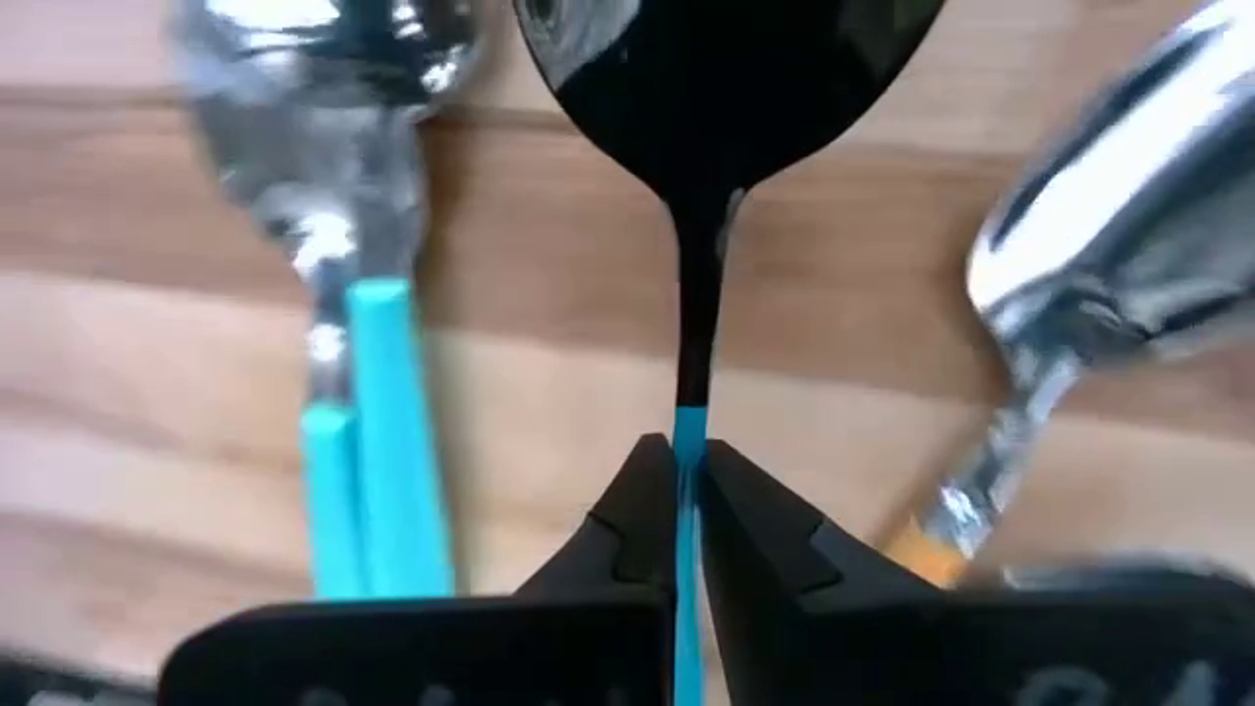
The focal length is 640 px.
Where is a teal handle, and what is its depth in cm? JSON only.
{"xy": [399, 469], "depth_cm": 11.8}
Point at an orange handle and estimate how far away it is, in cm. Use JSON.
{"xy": [926, 555], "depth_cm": 12.5}
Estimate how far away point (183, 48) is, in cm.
9.4
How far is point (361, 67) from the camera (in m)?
0.092
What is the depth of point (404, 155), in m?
0.098
